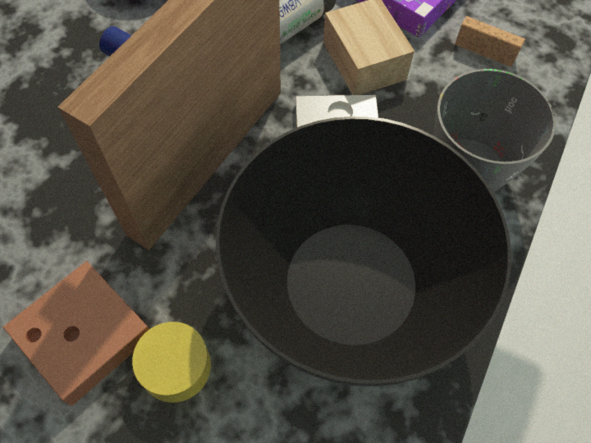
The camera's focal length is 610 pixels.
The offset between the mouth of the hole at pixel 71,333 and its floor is 0.4 inches.
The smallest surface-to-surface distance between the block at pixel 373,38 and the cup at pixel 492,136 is 2.6 inches.
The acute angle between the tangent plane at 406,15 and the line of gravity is 0°.
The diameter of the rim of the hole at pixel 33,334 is 0.4 inches.
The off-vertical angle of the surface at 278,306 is 42°.
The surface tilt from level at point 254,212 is 62°.
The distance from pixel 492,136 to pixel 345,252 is 6.1 inches.
